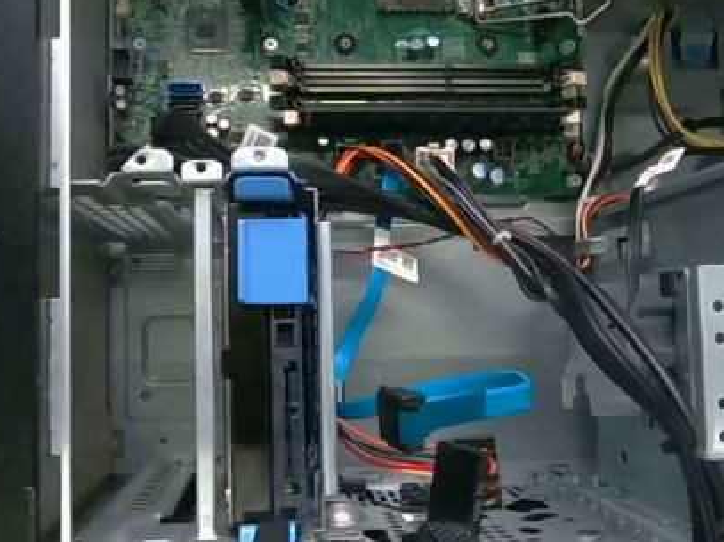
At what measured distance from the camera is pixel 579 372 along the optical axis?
1.072 feet

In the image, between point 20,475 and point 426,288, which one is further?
point 426,288

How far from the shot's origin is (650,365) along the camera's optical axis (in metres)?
0.27

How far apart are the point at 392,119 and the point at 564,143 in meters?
0.10

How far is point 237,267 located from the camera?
0.705 feet

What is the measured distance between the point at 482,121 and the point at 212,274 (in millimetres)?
188

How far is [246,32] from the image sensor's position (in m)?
0.36

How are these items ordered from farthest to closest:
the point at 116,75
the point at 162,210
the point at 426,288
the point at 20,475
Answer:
the point at 426,288
the point at 116,75
the point at 162,210
the point at 20,475

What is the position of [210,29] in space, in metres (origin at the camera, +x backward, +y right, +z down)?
(-0.358, -0.078, -0.124)

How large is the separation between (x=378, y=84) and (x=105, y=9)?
0.14 metres

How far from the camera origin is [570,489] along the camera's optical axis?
350 millimetres

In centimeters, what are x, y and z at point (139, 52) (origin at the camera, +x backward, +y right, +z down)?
(-35.3, -11.3, -11.1)

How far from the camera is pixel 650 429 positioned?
327mm

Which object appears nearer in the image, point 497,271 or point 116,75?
point 116,75

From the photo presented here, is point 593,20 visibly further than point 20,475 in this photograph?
Yes

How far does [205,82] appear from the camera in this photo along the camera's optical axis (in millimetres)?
356

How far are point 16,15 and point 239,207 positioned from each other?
0.273 feet

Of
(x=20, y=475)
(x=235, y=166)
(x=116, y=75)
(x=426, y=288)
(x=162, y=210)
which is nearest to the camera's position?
(x=20, y=475)

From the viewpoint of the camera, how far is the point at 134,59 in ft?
1.15

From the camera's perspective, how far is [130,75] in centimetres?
34.4

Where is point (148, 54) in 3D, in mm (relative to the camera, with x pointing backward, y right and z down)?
(-353, -109, -110)

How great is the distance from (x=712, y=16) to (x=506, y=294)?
0.18 meters

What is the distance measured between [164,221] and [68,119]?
9.8 centimetres
